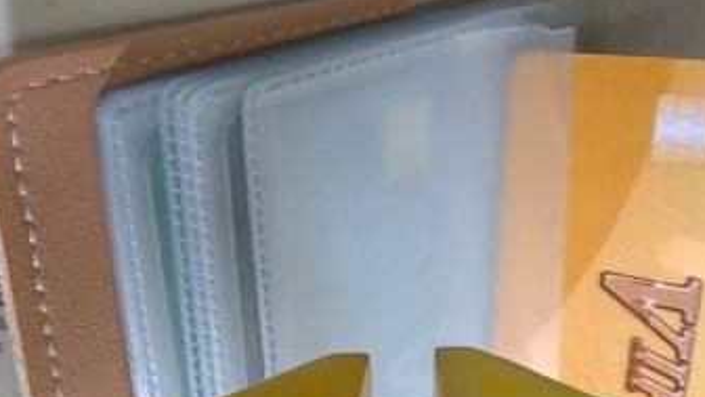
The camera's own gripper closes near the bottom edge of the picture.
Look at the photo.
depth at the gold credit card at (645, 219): 13.2 cm
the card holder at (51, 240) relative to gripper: Left by 3.9 cm, up by 1.7 cm, forward by 0.5 cm
